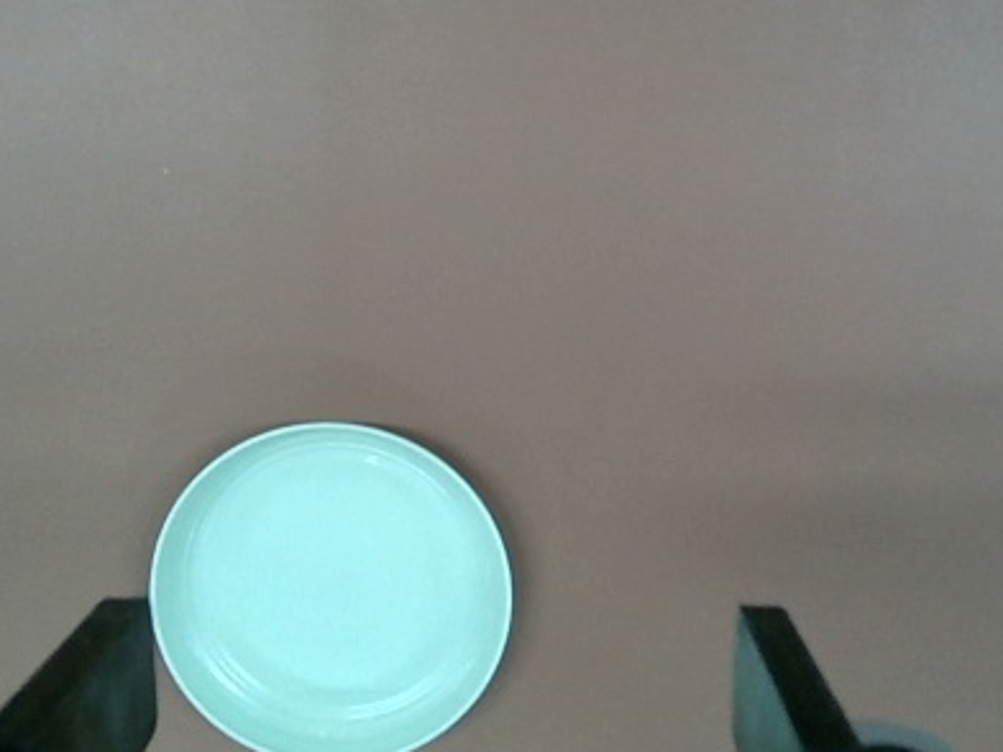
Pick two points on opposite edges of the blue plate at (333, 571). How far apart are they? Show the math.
Actual span ~ 19.7 cm
Edges: (152, 595), (510, 595)
Span in pixels = 510 - 152 = 358 px
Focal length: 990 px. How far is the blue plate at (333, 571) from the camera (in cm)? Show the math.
Depth = focal length * actual span / span in pixels = 990 * 19.7 / 358 = 54.5 cm
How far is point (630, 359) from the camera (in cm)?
54.9
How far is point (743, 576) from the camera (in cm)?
56.1
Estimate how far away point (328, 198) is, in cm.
54.2
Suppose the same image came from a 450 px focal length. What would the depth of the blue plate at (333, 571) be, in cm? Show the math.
Depth = focal length * actual span / span in pixels = 450 * 19.7 / 358 = 24.8 cm
